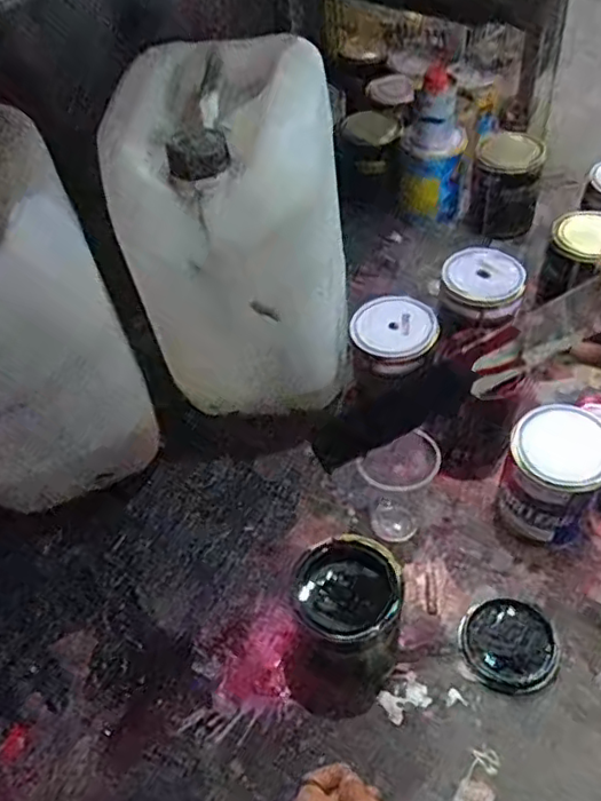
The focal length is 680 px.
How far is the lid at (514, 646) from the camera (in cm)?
72.3
